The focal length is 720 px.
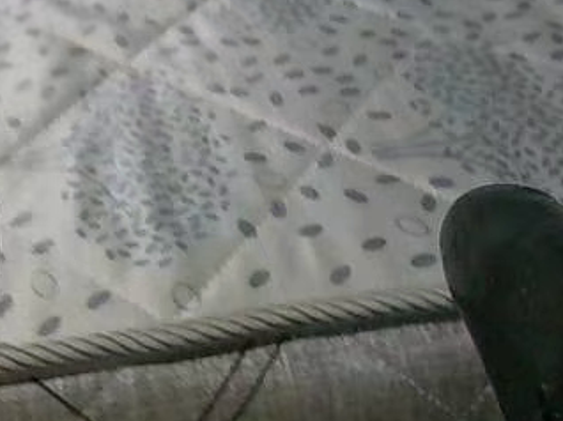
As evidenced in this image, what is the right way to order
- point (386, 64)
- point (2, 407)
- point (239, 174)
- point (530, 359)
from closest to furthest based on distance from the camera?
point (530, 359) → point (2, 407) → point (239, 174) → point (386, 64)

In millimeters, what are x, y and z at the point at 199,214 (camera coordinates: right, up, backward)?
(-30, -2, -263)

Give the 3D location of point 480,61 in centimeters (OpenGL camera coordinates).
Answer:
(8.7, 6.6, -33.1)

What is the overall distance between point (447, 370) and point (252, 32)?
17.7cm

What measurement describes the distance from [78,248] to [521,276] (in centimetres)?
19.0

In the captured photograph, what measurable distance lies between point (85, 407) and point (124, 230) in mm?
64

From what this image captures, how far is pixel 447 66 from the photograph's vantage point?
32.7 centimetres

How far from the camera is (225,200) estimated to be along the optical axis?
26.8 cm

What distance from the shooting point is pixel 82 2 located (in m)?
0.35

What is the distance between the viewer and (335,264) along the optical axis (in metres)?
0.25

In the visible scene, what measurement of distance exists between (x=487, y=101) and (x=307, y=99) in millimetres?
74

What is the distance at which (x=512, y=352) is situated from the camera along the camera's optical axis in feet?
0.29

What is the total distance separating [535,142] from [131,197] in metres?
0.16

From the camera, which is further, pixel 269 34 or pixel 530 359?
pixel 269 34

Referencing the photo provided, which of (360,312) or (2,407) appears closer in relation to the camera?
(2,407)

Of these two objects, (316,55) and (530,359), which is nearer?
(530,359)

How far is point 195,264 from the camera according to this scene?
0.815ft

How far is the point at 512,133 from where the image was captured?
0.986 ft

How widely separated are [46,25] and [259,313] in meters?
0.19

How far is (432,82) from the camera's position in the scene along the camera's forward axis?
1.050ft

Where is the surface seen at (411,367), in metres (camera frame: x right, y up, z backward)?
(0.041, -0.050, -0.242)

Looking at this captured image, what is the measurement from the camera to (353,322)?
0.24 m

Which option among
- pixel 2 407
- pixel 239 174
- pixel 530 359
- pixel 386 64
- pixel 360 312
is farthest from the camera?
pixel 386 64
